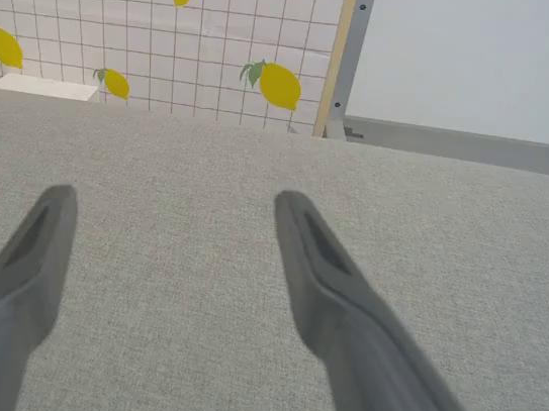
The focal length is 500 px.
Pick the farther one: point (508,95) or point (463,372).
point (508,95)
Between point (164,212) and point (235,8), which is nearer the lens?
point (164,212)
Depth estimate for point (375,71), please.
about 44.9 inches
How far is point (459,135) from me, looking through this camera?
about 47.9 inches
So how far away from us is point (544,170) in this picture?
about 49.0 inches
Find the distance between point (164,212) and point (459,135).
about 39.5 inches
